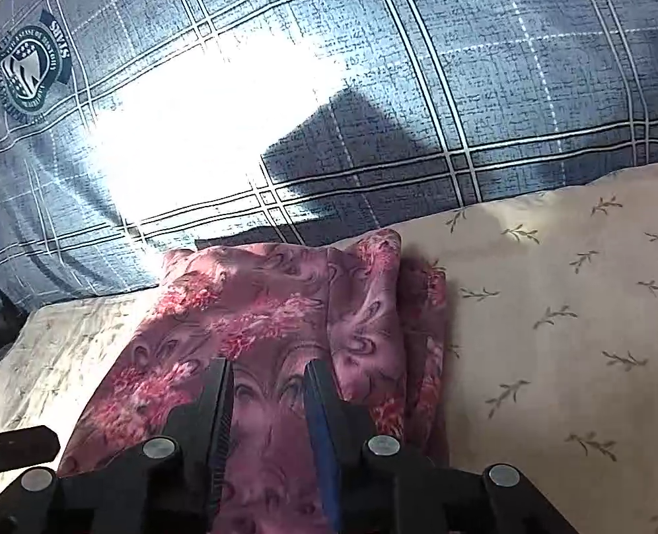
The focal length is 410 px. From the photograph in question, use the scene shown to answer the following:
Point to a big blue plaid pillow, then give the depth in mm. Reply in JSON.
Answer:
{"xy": [385, 43], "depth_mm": 247}

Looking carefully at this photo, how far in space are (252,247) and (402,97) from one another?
0.155 meters

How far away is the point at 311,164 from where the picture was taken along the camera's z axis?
0.985 feet

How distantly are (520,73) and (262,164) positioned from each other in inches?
8.18

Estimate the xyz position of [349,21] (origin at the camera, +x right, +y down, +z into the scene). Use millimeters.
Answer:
(20, -170, 246)

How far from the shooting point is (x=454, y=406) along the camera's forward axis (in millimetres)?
185

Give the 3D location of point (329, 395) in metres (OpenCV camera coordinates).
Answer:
(0.001, 0.034, 0.104)

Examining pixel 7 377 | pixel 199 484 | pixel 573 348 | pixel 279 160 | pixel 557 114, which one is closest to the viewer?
pixel 199 484

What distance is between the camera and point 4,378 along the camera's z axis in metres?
0.366

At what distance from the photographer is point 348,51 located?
0.841ft

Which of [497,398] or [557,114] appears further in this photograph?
[557,114]

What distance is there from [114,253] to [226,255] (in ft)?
0.594

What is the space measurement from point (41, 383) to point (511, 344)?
0.419 metres

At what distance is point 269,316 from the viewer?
0.752 feet

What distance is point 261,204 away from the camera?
329mm

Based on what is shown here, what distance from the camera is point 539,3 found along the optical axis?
20.5 centimetres

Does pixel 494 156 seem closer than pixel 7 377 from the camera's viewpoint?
Yes

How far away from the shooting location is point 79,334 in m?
0.374
